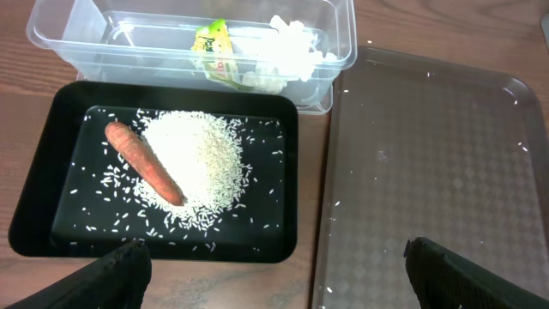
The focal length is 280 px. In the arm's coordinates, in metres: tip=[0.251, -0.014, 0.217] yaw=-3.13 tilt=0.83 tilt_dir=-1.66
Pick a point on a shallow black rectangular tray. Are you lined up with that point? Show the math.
Shallow black rectangular tray: at (69, 145)
Spot straight below the gripper: (251, 258)
Offset right in the picture ≈ -0.218 m
Offset up in the picture ≈ 0.120 m
Picture right, in the arm's axes = (cos(yaw), sin(yaw)) = (cos(-3.13), sin(-3.13)) = (-1.000, -0.012)
Picture up, in the arm's axes = (-sin(yaw), cos(yaw)) = (0.012, -1.000)
Move = offset right * picture right + offset up * picture up = -0.218 * (-1.000, -0.012) + 0.120 * (0.012, -1.000) = (0.219, -0.117) m
New position = tip + move = (0.251, -0.014) + (0.219, -0.117) = (0.470, -0.131) m
Length of the move = sqrt(0.219^2 + (-0.117)^2) = 0.248 m
Lined up (within 0.02 m)? 0.248 >= 0.02, so no
